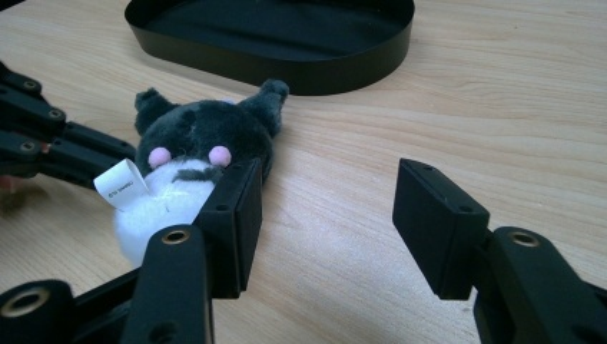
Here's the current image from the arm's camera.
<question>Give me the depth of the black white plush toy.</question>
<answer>6.0 inches</answer>
